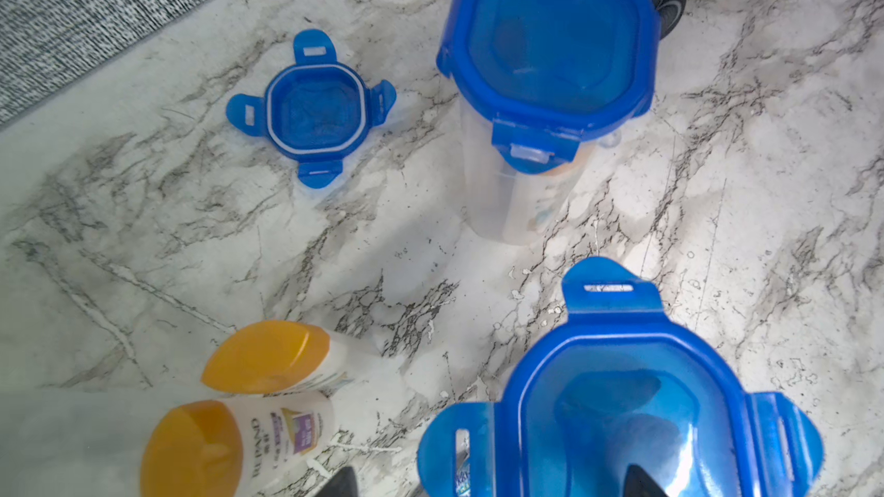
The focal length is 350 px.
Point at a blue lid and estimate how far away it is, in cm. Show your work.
Pixel: (318, 109)
Endpoints: (277, 75), (359, 144)
Span in the image = √((359 - 277)² + (144 - 75)²) = 107 px
True span ≈ 8.4 cm
Depth = focal length · true span / span in the image = 350 · 8.4 / 107 = 27.5 cm
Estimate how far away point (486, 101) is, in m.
0.125
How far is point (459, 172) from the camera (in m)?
0.269
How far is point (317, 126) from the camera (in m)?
0.267
